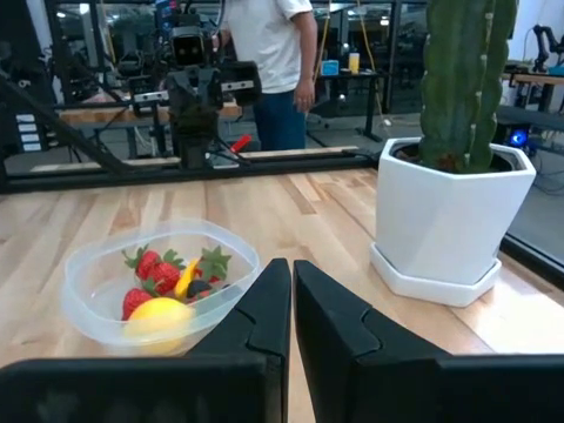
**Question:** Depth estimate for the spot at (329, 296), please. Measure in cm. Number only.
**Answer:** 8.2

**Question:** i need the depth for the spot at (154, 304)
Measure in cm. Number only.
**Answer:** 30.8

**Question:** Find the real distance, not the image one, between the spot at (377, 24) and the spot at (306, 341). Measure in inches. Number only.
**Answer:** 193.0

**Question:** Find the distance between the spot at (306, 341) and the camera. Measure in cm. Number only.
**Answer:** 9.0

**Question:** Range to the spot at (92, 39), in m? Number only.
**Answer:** 3.245

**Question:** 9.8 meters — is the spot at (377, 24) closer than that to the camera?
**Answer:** Yep.

